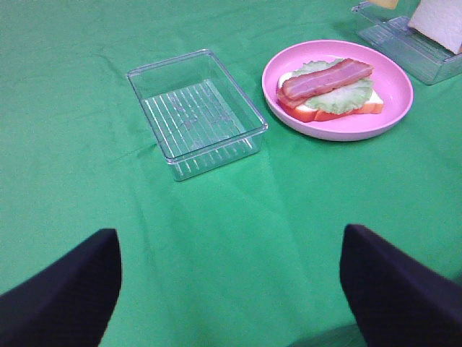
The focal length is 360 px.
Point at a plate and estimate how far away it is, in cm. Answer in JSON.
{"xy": [392, 83], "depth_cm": 53.6}
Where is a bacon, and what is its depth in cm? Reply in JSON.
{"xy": [299, 88], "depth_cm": 50.1}
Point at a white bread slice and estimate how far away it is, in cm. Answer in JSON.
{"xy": [437, 18], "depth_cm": 60.6}
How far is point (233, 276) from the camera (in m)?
0.365
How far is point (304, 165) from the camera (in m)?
0.456
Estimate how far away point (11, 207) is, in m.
0.425
